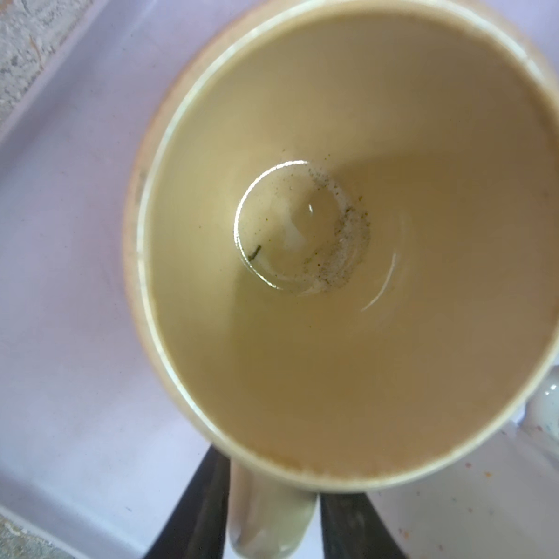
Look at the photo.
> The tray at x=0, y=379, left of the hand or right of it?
left
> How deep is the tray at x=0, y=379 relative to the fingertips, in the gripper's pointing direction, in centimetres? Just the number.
4.2
